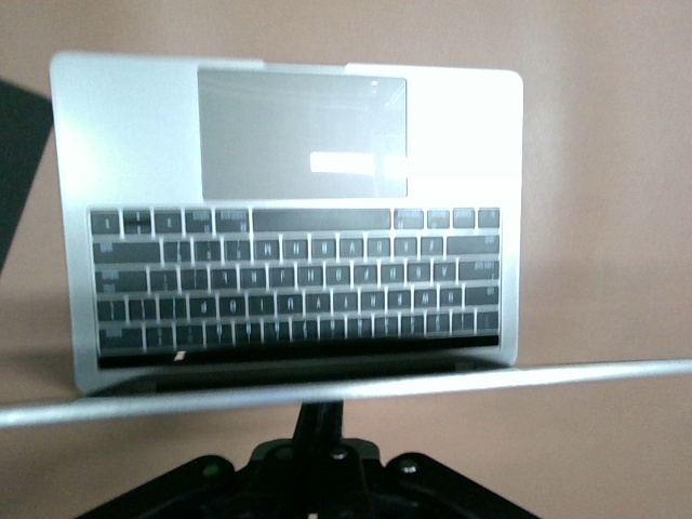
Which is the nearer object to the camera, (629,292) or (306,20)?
(306,20)

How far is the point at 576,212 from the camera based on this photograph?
310 millimetres

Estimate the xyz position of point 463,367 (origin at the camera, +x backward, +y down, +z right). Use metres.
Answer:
(-0.301, 0.074, 0.082)

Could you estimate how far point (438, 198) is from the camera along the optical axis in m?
0.288

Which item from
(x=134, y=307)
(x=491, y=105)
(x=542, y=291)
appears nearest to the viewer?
(x=134, y=307)

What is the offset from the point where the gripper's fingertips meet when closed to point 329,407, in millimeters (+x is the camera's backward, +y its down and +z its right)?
(13, -11, 3)

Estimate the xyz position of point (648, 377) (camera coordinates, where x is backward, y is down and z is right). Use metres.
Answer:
(-0.331, 0.091, 0.238)

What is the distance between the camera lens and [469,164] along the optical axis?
0.950ft

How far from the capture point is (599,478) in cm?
33.2

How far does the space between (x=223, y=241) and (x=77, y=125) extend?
0.111 m

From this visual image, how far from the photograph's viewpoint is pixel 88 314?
0.263 meters

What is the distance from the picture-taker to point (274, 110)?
10.58 inches

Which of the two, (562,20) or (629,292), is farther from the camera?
(629,292)

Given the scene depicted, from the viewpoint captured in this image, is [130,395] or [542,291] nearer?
[130,395]

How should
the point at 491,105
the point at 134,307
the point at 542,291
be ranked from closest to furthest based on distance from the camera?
the point at 134,307
the point at 491,105
the point at 542,291

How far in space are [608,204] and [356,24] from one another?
0.739 feet

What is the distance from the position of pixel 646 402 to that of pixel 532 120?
241 mm

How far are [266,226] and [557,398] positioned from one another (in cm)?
25.4

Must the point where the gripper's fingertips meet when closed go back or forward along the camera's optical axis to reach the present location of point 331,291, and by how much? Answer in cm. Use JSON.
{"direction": "forward", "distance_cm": 11.9}

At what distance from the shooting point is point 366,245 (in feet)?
0.932

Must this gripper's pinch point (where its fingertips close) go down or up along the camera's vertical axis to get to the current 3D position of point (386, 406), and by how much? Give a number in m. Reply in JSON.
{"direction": "down", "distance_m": 0.040}

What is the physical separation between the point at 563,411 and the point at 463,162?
207 mm

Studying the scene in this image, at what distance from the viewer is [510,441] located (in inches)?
12.50

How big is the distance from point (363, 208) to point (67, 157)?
18.6 centimetres

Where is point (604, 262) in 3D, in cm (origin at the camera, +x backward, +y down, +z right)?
(-31.7, -0.2, 19.5)

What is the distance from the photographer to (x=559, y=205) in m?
0.308

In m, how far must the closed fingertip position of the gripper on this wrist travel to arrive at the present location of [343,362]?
0.124
